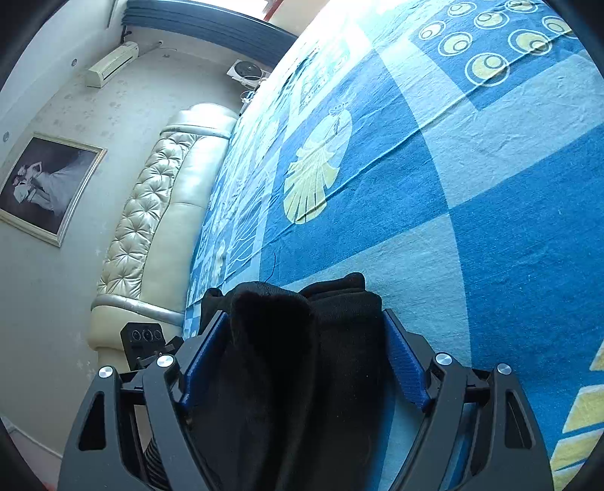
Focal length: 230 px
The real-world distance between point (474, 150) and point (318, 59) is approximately 18.1 inches.
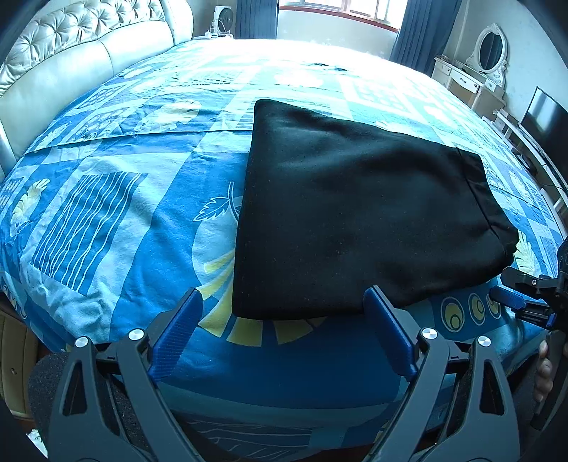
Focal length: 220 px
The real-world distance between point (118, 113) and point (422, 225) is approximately 22.6 inches.
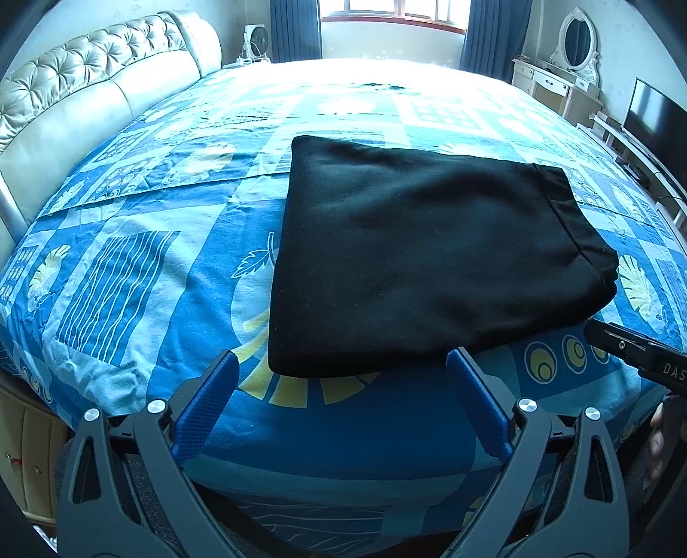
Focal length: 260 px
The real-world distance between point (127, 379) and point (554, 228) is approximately 14.9 inches.
